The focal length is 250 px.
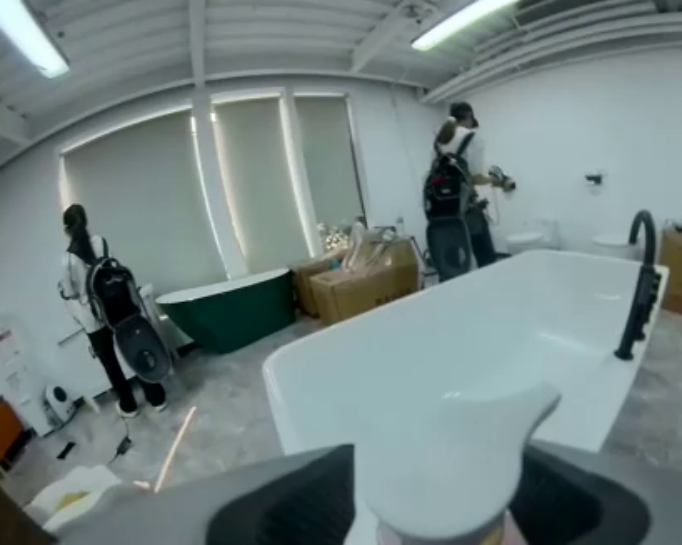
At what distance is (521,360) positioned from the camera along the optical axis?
93.1 centimetres

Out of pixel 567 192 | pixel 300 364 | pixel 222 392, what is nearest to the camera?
pixel 300 364

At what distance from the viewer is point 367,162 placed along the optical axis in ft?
11.007

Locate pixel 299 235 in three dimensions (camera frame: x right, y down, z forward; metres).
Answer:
(-0.511, -0.448, 3.229)

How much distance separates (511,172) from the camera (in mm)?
2789

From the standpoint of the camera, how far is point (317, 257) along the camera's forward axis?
2944 mm

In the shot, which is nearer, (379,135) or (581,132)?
(581,132)

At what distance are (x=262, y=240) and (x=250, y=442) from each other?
2.309m

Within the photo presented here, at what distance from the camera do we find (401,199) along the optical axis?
356.0cm

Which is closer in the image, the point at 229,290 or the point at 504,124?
the point at 229,290

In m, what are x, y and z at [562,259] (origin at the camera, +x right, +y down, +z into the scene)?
(1.129, -0.121, 0.993)

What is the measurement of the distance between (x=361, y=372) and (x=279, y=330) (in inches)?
75.24

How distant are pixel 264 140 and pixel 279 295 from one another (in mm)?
1818

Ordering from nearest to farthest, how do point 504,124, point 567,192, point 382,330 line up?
point 382,330 → point 567,192 → point 504,124

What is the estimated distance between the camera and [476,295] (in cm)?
96.5

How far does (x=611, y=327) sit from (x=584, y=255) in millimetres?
391

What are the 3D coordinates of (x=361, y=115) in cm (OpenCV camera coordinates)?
(15.8, -208.4, 323.4)

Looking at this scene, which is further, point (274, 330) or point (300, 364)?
point (274, 330)

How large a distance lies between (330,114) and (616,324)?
11.903 feet

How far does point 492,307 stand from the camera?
39.25 inches

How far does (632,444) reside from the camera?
354 mm

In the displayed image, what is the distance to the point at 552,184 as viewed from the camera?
7.493 ft

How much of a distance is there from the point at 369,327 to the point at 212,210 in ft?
8.508
